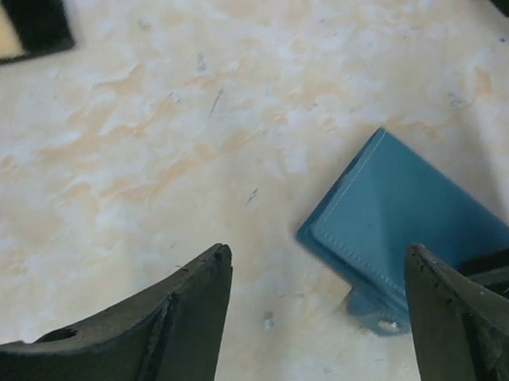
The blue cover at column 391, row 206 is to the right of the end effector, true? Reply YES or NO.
YES
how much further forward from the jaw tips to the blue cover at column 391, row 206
The blue cover at column 391, row 206 is 5.8 centimeters ahead.
